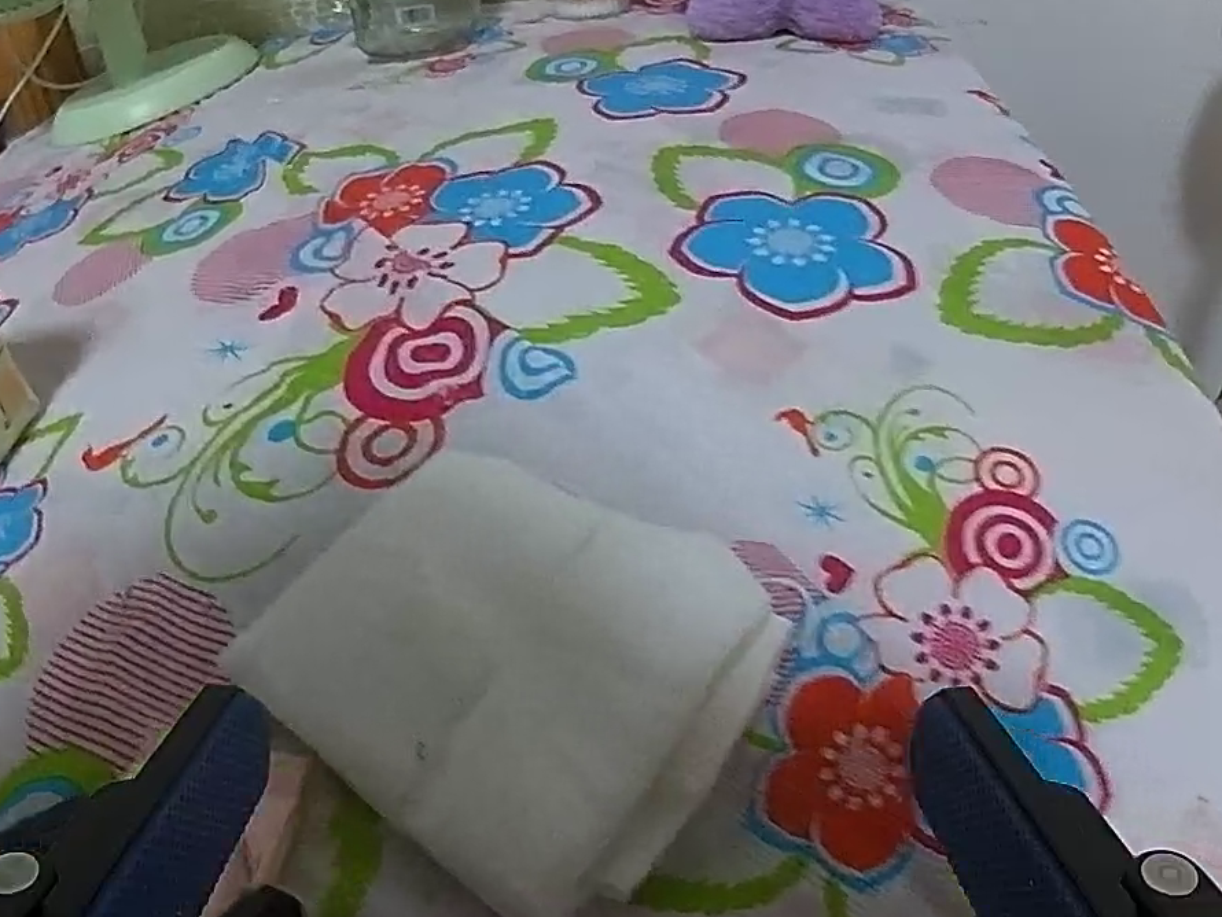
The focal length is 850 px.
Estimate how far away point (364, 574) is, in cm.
16.0
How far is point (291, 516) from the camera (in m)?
0.20
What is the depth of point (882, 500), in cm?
18.8
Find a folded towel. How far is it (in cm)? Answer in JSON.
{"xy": [512, 689], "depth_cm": 13.8}
